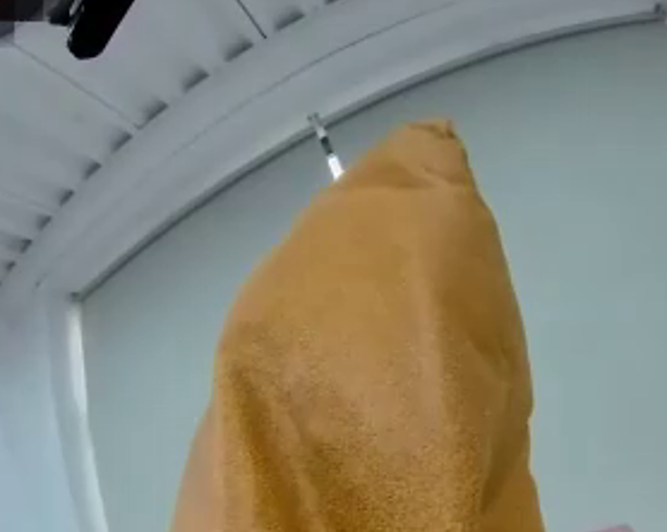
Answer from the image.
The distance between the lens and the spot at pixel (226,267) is 155.6 centimeters.
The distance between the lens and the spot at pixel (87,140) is 164.6 centimeters.
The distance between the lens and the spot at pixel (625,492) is 72.7 centimeters.
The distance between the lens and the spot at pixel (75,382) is 167.9 centimeters.
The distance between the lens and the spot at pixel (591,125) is 121.9 centimeters.
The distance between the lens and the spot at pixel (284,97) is 155.5 centimeters.
